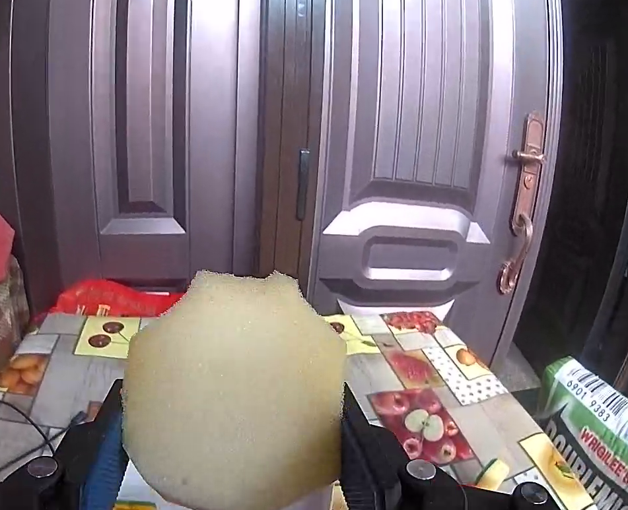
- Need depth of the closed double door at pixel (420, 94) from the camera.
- about 36.4 inches
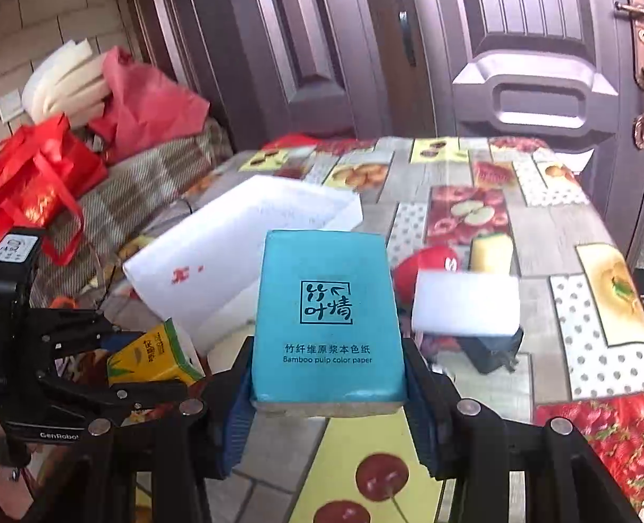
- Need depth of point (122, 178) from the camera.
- about 25.8 inches
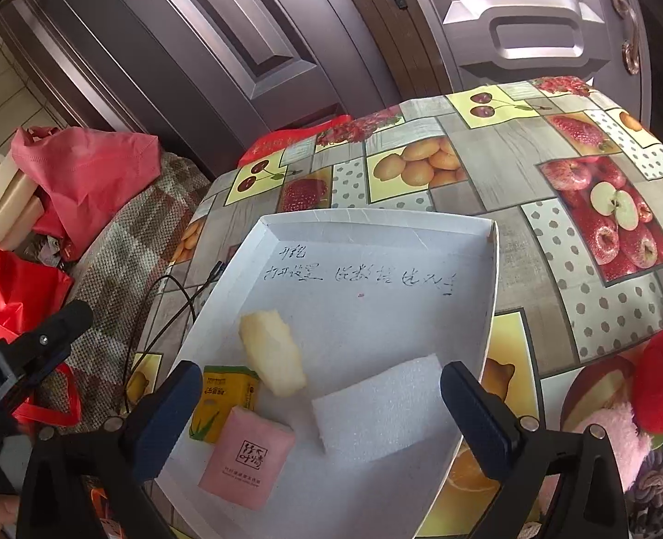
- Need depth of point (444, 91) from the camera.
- about 18.5 inches
